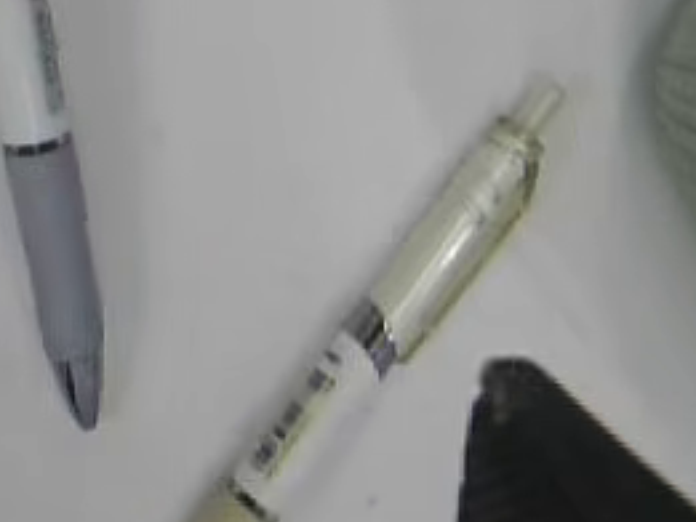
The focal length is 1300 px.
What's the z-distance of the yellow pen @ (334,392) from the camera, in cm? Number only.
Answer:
24.6
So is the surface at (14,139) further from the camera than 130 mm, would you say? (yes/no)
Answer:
Yes.
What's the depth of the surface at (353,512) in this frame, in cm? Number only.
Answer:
26.4
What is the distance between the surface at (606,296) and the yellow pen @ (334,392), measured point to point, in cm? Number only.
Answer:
6.2
